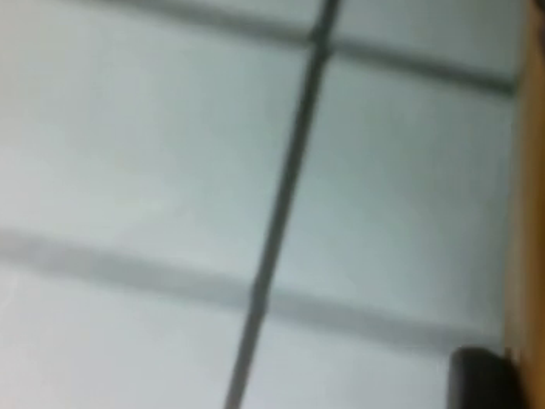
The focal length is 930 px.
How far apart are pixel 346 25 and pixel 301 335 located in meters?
0.058

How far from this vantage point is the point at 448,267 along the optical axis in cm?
17.0

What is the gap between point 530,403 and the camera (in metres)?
0.107

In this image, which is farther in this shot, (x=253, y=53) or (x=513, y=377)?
(x=253, y=53)

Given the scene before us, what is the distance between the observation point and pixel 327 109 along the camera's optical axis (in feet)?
0.521

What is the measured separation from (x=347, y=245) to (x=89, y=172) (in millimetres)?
47

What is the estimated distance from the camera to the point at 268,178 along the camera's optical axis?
0.163 m

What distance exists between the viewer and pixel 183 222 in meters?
0.166

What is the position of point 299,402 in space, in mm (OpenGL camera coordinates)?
(5, -37, -179)

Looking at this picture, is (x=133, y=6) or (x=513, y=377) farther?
(x=133, y=6)

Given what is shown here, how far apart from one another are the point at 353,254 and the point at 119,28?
5.7 cm

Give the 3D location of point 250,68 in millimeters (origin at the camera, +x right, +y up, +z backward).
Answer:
(-4, 23, -156)

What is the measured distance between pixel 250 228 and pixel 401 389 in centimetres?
4.4

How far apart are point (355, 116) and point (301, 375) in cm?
5.1

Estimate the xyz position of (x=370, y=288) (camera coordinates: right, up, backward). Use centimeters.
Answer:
(1.8, -1.6, -17.1)

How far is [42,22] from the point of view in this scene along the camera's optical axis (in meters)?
0.152

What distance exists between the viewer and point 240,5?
0.500 feet

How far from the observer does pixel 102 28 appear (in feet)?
0.503

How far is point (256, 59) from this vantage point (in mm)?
156

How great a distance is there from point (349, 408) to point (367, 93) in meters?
0.062
